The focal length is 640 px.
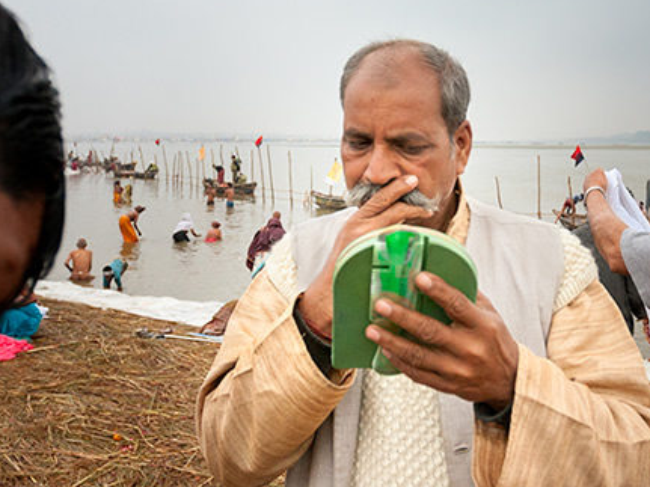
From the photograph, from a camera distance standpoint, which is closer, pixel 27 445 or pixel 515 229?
pixel 515 229

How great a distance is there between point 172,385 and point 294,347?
5.80 m

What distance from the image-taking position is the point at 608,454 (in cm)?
154

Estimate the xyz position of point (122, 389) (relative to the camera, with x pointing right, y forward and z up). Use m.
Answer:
(-2.11, 6.82, -1.53)

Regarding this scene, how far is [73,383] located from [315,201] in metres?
32.5

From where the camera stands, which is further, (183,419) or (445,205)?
(183,419)

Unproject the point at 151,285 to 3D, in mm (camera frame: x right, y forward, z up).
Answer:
(-4937, 18543, -1200)

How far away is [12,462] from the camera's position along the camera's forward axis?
512 cm

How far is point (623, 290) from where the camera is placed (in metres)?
4.97

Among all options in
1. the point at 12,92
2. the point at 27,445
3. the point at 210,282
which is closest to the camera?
the point at 12,92

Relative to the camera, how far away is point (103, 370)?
24.2 ft

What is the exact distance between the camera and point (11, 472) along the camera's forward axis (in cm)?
496

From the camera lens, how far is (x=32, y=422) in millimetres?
5858

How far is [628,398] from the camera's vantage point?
1686 millimetres

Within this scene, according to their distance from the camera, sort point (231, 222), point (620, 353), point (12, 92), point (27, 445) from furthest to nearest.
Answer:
point (231, 222) > point (27, 445) > point (620, 353) > point (12, 92)

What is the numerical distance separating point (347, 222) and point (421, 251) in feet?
1.85

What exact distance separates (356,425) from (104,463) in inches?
160

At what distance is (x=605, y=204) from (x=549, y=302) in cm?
174

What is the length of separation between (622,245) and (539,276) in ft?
4.22

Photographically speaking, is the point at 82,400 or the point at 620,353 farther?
the point at 82,400

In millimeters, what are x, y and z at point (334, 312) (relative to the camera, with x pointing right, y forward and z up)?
(20, 1325, -142)

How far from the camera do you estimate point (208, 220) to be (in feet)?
121

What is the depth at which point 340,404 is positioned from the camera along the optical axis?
1.77m
